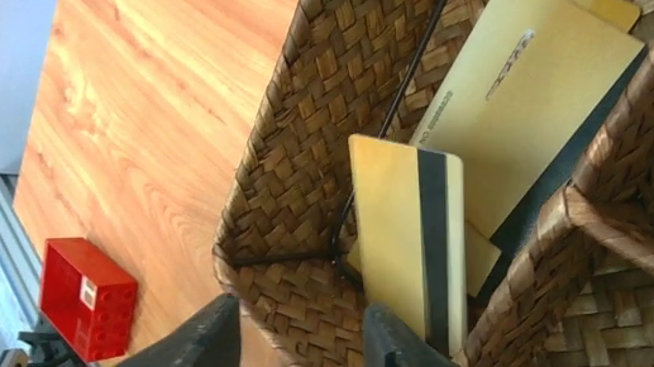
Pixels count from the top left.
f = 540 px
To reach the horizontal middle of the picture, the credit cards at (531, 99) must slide left.
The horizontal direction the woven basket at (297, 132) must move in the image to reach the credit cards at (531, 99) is right.
